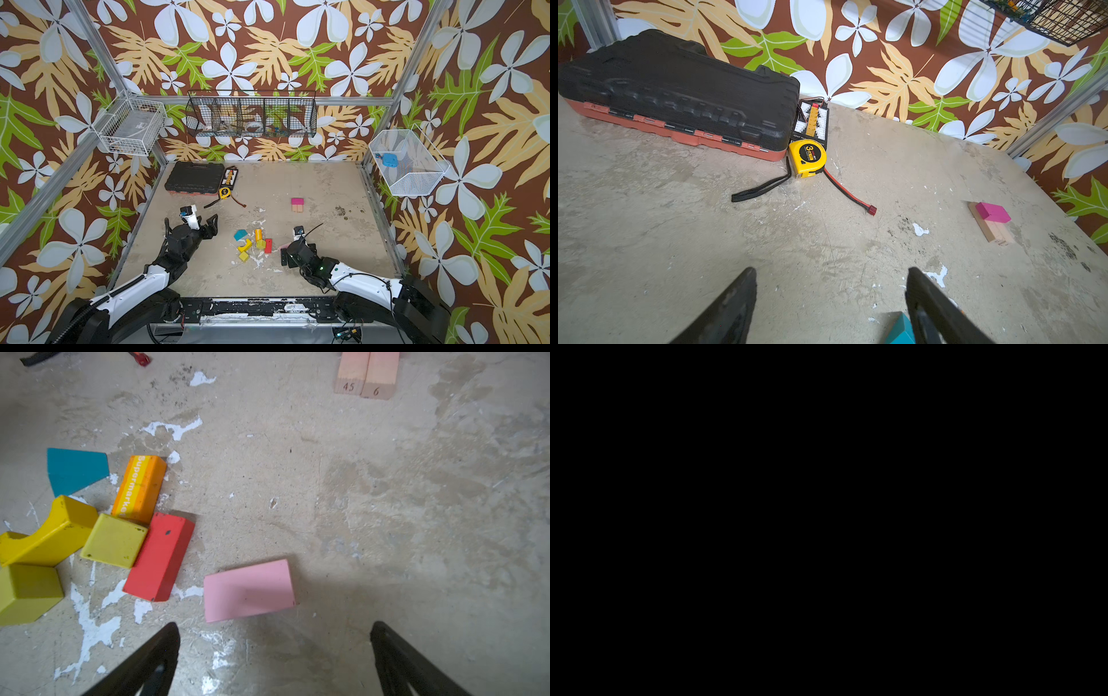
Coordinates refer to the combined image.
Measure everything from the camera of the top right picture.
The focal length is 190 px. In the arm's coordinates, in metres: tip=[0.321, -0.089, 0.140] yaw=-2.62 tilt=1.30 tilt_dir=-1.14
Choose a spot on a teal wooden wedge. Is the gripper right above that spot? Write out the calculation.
Teal wooden wedge: pixel (900, 330)
Spot straight below the gripper: (784, 334)
Gap right in the image: about 0.109 m
Gap up in the image: about 0.003 m
Image right, in the arm's axes = (cos(yaw), sin(yaw)) = (cos(-2.62), sin(-2.62)) = (-0.867, -0.498)
Image up, in the arm's axes = (-sin(yaw), cos(yaw)) = (0.498, -0.867)
Move = gap right * image right + gap up * image up = 0.109 * (-0.867, -0.498) + 0.003 * (0.498, -0.867) = (-0.093, -0.057) m
Target = tip + move = (0.321, -0.089) + (-0.093, -0.057) = (0.228, -0.146) m
Distance to move = sqrt((-0.093)^2 + (-0.057)^2) = 0.109 m
Lined up (within 0.02 m)? 0.109 >= 0.02, so no
